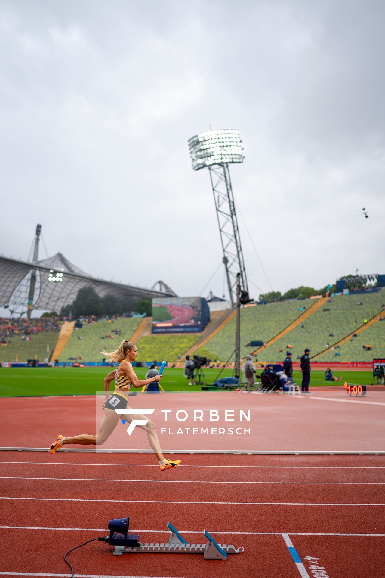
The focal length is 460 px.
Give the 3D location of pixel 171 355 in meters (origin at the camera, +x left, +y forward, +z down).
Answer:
(2.99, 66.31, 9.47)

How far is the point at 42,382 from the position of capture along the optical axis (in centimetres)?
2819

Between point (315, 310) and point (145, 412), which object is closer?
point (145, 412)

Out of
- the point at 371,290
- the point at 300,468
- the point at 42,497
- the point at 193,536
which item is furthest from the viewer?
the point at 371,290

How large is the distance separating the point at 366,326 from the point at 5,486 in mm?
54722

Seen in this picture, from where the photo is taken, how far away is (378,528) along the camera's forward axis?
454 cm

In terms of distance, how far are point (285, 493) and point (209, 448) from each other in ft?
10.5

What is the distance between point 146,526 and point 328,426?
7.75 m

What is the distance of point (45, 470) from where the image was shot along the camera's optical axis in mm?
6934

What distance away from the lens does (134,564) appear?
3838 mm

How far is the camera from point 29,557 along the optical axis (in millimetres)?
3881

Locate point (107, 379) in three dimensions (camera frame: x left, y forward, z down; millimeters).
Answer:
(1169, 6363, 1235)

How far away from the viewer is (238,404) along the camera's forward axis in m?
16.0

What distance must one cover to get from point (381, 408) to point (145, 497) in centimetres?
1183

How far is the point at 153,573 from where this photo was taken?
3662 mm

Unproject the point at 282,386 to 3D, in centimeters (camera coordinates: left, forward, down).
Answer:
(-401, 2064, 435)

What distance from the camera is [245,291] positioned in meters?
23.2

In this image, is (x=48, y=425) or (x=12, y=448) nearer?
(x=12, y=448)

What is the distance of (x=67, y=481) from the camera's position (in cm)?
629

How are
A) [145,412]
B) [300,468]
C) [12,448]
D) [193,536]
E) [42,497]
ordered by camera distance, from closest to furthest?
[193,536] < [42,497] < [300,468] < [12,448] < [145,412]

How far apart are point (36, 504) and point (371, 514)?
12.1 feet

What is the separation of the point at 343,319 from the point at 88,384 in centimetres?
4081

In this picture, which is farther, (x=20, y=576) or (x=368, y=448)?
(x=368, y=448)
